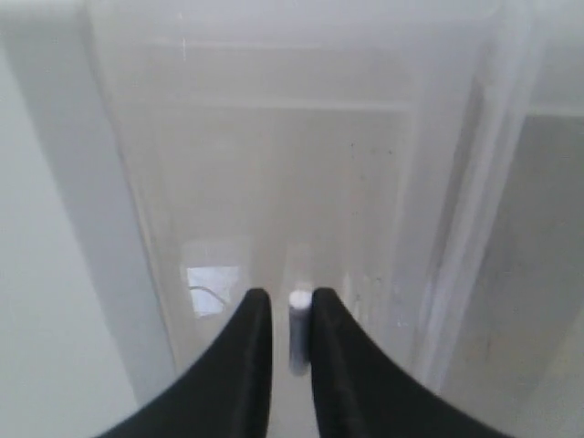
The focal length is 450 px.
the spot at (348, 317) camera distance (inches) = 3.9
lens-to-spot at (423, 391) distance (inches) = 2.8
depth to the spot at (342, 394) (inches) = 2.8
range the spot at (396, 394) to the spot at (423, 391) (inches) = 0.2
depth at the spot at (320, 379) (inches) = 3.8
